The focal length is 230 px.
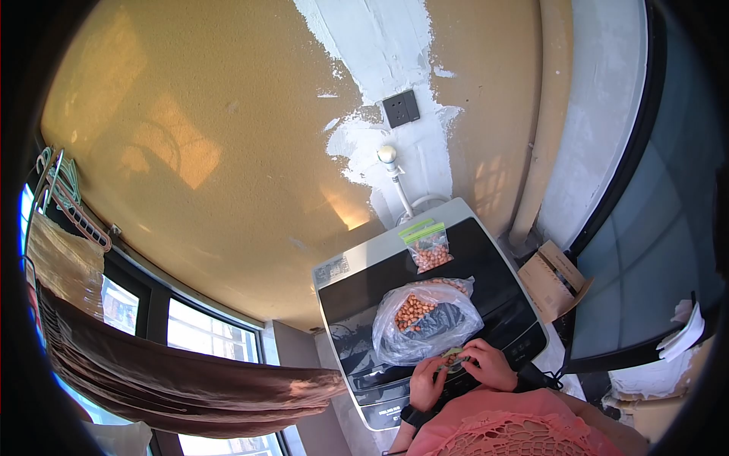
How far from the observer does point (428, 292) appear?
19.68 inches

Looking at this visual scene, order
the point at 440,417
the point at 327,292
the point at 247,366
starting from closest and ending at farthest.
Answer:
the point at 440,417 → the point at 247,366 → the point at 327,292

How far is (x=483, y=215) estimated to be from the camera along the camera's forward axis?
3.671 feet

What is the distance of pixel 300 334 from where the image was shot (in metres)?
1.405

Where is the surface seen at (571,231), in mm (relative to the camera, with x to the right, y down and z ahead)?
(1017, 41, 904)

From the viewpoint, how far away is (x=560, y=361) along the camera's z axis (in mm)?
826

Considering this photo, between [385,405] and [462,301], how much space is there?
1.099 ft

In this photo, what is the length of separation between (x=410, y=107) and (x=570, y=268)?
1.108 metres

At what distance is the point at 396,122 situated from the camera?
0.581 m

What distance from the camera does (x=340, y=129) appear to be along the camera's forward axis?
55.0 centimetres

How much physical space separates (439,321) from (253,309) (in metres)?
0.959

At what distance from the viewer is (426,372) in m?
0.395

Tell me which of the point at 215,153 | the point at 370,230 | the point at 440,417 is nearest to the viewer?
the point at 440,417

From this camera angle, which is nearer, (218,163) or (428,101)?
(218,163)

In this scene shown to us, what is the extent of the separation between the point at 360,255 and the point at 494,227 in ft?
3.120

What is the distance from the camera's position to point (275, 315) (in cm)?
114.6

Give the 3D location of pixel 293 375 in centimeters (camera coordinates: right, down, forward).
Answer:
(-18.5, 33.6, 40.8)

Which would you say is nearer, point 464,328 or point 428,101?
point 464,328

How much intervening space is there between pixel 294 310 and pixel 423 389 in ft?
3.247

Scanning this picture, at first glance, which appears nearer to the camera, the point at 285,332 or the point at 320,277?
the point at 320,277

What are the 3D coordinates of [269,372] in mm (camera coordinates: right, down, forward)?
(-210, 290, 347)

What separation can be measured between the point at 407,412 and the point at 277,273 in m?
0.740

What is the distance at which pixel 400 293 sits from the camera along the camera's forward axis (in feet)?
1.711
